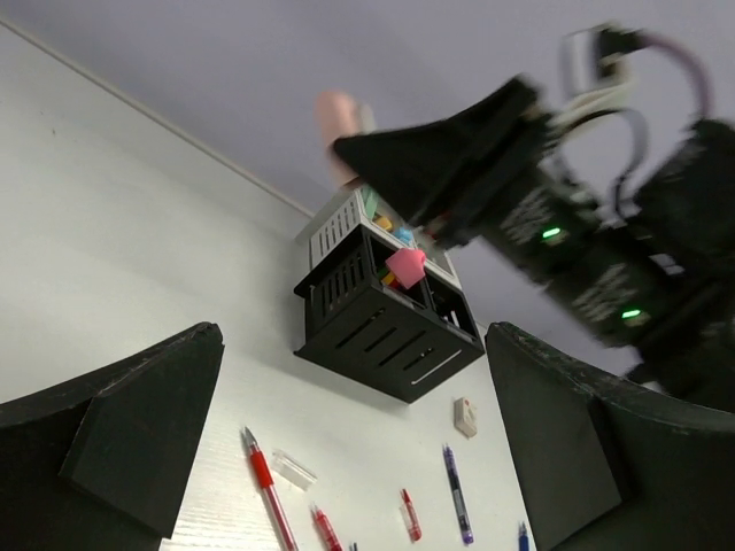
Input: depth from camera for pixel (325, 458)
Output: about 43.2 centimeters
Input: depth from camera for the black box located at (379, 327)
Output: about 48.0 centimeters
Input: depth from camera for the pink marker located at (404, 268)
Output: about 49.8 centimeters
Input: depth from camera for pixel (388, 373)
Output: about 53.7 centimeters
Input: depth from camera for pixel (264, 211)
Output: about 64.1 centimeters
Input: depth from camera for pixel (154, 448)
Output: about 10.5 centimeters
